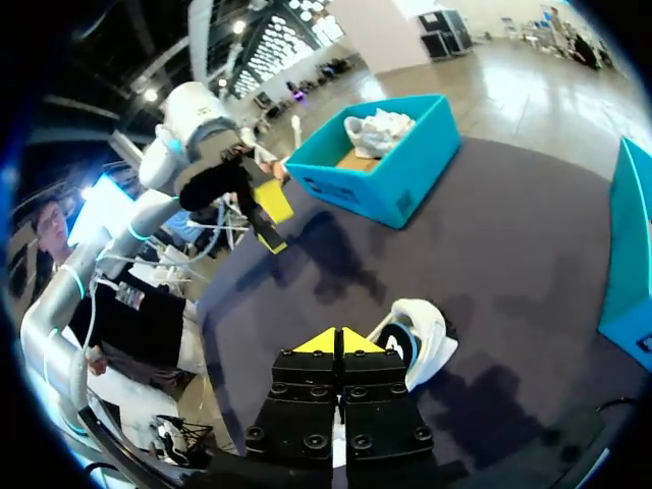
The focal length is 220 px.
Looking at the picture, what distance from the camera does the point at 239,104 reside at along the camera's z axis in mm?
5332

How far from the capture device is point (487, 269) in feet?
0.88

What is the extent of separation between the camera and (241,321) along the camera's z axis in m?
0.52

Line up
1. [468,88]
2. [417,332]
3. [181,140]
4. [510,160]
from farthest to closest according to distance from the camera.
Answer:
[468,88], [510,160], [181,140], [417,332]

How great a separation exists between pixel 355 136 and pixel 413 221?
1.013 ft

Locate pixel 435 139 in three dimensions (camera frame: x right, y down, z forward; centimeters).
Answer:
(19.2, -22.5, 36.0)

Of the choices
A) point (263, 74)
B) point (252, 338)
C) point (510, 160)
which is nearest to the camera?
point (510, 160)

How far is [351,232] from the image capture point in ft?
1.54

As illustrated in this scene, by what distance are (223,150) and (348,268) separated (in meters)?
0.31

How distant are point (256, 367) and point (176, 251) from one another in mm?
4495

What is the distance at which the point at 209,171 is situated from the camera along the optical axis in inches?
8.12

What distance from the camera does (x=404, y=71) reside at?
3445mm

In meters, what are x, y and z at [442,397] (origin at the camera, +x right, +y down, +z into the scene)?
(0.136, 0.196, 0.211)

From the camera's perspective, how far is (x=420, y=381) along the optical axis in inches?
8.74

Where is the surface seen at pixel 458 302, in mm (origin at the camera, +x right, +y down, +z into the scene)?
(172, 75, 272)

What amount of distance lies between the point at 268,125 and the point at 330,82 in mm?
2573

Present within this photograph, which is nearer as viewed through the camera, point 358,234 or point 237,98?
point 358,234

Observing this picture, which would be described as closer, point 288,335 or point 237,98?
point 288,335

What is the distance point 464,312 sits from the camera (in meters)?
0.26

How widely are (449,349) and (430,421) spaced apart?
0.348 ft

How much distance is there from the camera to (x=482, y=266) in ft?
0.91

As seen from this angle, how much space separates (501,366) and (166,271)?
4.88 meters

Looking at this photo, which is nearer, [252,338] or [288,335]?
[288,335]
